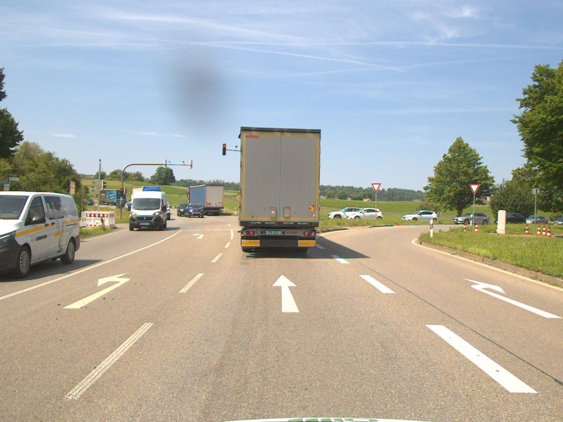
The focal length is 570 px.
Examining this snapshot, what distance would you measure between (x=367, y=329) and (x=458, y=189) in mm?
68781

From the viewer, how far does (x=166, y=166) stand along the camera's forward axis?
60399 mm

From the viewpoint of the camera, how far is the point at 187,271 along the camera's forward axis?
46.2 ft

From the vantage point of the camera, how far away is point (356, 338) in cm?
684

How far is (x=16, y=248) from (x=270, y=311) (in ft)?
22.0

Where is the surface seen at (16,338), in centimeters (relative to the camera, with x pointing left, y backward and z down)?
(305, -669, 140)

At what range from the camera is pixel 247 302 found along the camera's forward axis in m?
9.53

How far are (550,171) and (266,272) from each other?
76.8 feet

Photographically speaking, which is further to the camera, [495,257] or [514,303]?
[495,257]

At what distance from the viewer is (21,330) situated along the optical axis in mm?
7138

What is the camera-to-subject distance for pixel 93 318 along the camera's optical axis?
793cm

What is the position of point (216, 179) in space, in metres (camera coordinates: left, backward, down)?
(8.75, -76.75, -4.03)

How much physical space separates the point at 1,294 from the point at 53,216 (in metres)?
4.71

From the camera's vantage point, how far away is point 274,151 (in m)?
17.6

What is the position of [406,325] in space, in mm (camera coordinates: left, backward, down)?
(-1712, -7702, 1490)

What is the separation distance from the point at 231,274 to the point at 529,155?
2619 cm

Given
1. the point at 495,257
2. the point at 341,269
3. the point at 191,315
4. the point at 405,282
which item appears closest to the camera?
the point at 191,315

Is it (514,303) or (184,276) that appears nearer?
(514,303)

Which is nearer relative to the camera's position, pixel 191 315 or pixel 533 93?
pixel 191 315

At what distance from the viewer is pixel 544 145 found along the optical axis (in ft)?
117

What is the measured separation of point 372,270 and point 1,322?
31.1 feet

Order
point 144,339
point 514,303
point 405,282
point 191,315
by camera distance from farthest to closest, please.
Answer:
point 405,282 → point 514,303 → point 191,315 → point 144,339

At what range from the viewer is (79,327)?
720cm
